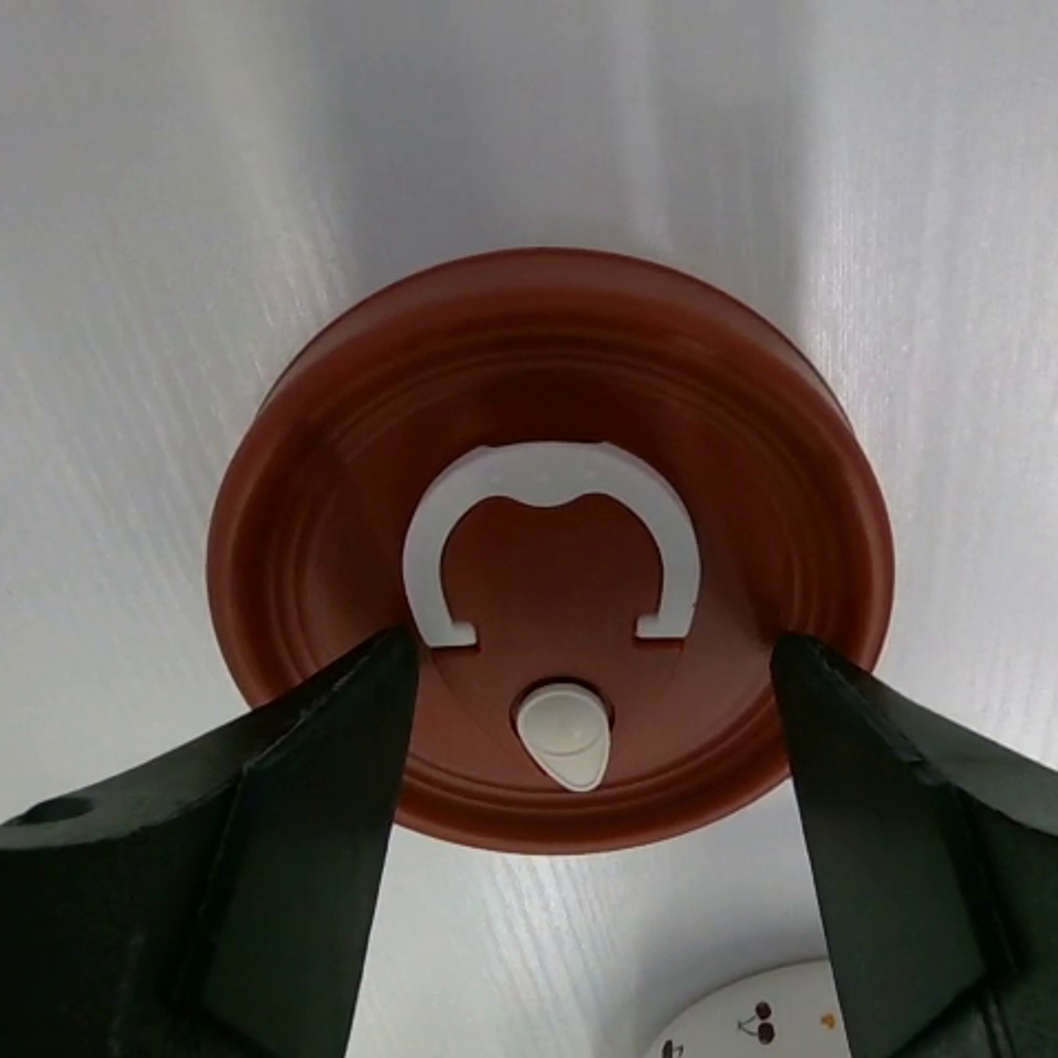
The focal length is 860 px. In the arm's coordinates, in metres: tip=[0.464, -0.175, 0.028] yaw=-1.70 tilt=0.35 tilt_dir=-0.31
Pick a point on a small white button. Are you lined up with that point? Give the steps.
Small white button: at (560, 721)
Spot straight below the gripper: (600, 648)
Error right in the picture ≈ -0.007 m
Error up in the picture ≈ -0.013 m
Picture right, in the arm's axes = (cos(yaw), sin(yaw)) = (cos(-1.70), sin(-1.70)) = (-0.129, -0.992)
Picture up, in the arm's axes = (-sin(yaw), cos(yaw)) = (0.992, -0.129)
Move = error right × picture right + error up × picture up = -0.007 × (-0.129, -0.992) + (-0.013) × (0.992, -0.129) = (-0.012, 0.009) m
Target = tip + move = (0.464, -0.175) + (-0.012, 0.009) = (0.452, -0.166) m
Length of the move = √((-0.012)² + 0.009²) = 0.015 m
Lined up (within 0.02 m)? 0.015 < 0.02, so yes
